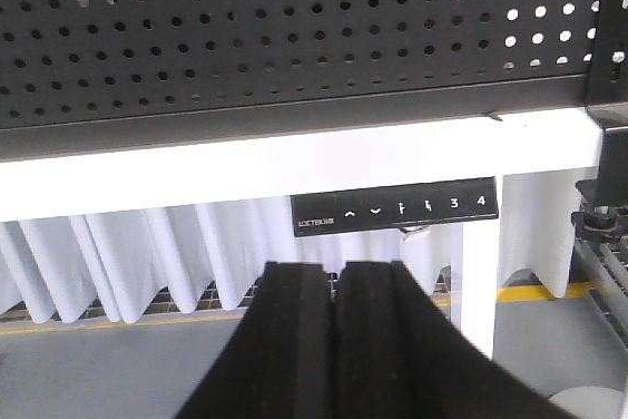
the height control panel at (394, 207) breadth - 3 centimeters
approx. length of the height control panel at (394, 207) - 13 centimeters
